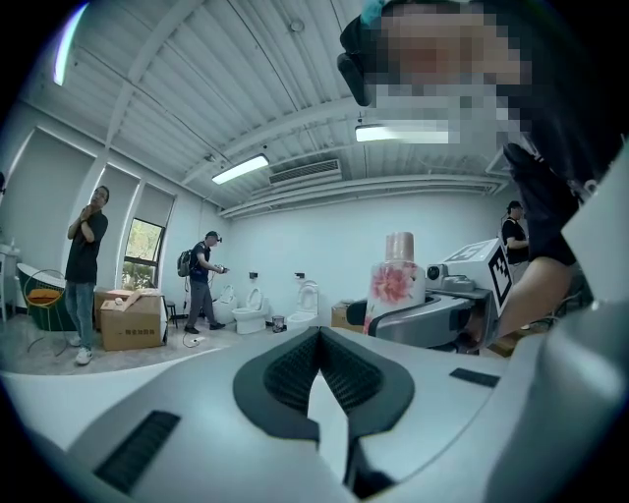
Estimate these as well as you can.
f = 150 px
What's the length of the vector from the bottle at pixel [396, 280] to point [260, 273] (metres)? Answer: 3.45
I'm wondering how far point [286, 236] is from point [336, 142]. (Unit: metres) Answer: 2.08
Checking: how far is the bottle at pixel [396, 280] from my camera right now (metres)? Answer: 0.12
i need the depth for point [401, 141]
(Unit: metres) Answer: 1.75
How far is point [439, 172] located from point [282, 211] (metres)? Answer: 3.43
distance camera point [439, 172]
(Unit: metres) Answer: 2.10
